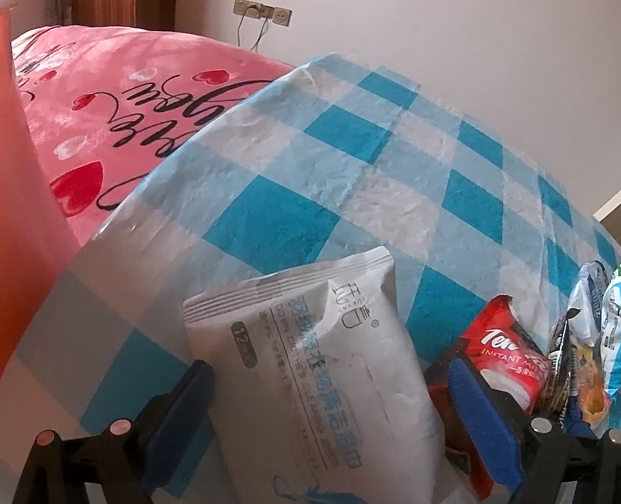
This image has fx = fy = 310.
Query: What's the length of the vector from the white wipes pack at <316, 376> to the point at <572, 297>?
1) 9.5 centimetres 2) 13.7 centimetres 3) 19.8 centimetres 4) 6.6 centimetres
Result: 3)
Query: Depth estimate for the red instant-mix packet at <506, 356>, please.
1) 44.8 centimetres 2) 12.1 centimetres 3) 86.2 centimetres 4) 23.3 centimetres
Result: 2)
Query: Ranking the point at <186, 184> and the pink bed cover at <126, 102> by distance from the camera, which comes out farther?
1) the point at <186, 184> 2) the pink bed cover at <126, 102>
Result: 2)
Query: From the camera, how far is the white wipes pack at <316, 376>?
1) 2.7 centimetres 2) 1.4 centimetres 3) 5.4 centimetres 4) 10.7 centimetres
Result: 4)
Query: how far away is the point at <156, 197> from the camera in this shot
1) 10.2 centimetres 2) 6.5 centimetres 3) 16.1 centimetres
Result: 3)
